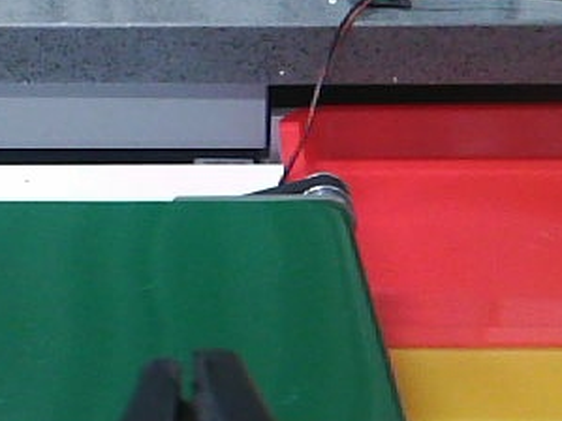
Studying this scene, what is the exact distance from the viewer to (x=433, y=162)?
60.2cm

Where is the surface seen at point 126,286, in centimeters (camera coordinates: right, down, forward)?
(-5.8, 2.9, 34.5)

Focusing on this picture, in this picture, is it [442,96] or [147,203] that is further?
[442,96]

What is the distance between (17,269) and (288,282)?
105 mm

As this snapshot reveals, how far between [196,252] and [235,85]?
0.223 m

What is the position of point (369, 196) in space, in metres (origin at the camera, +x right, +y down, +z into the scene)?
(0.052, -0.009, 0.562)

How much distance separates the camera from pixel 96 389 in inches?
11.53

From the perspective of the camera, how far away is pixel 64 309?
330mm

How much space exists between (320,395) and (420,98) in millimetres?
337

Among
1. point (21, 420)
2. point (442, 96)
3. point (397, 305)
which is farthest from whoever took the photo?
point (442, 96)

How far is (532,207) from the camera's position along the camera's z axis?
0.554 metres

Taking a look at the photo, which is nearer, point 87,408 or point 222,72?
point 87,408

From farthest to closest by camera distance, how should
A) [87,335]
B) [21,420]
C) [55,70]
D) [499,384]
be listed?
1. [55,70]
2. [499,384]
3. [87,335]
4. [21,420]

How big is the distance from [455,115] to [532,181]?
6.0 cm

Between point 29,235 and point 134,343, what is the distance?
8.6 cm

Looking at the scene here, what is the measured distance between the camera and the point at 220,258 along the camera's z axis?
1.194ft

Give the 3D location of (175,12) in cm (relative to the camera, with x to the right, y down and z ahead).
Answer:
(-6.6, -12.5, 57.4)

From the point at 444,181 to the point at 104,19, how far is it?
0.757 feet

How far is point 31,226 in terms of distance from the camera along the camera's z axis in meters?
0.381

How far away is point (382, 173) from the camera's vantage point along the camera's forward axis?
23.11 inches

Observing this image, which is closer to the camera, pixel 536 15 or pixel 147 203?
pixel 147 203

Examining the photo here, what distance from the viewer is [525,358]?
1.251 feet

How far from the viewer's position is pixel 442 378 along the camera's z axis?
383mm
